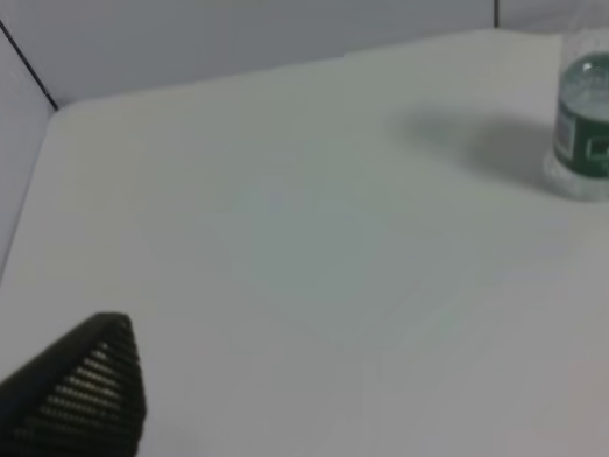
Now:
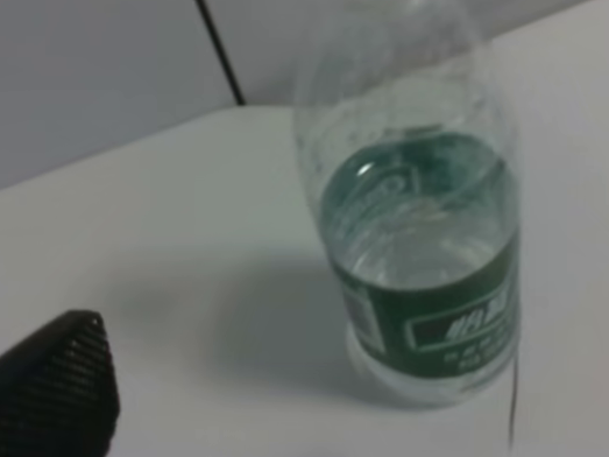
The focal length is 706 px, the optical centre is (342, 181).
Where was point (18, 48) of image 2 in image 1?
[388, 6]
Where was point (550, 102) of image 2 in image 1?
out of view
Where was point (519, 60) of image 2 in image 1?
out of view
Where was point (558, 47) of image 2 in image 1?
out of view
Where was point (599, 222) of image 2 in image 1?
out of view
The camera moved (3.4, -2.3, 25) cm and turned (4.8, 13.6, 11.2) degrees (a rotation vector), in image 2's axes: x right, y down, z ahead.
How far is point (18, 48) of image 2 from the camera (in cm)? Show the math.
In image 1: (388, 6)
Lens distortion: small
With the camera's turn undone = (388, 6) rotated by (-4.8, -13.6, -11.2) degrees = (191, 76)
Disparity in x = 191 − 18 = 173 px
Pixels from centre = 191 − 342 = -151 px
Depth = (focal length × move right − pixels from centre × move ahead) / disparity = (706 × 3.4 − (-151) × 25) / 173 = (2400.4 − (-3775)) / 173 = 6175.4 / 173 = 35.7 cm
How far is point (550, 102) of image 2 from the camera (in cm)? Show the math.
In image 1: out of view, so can't triangulate
Depth by eye ≈ 35.9 cm
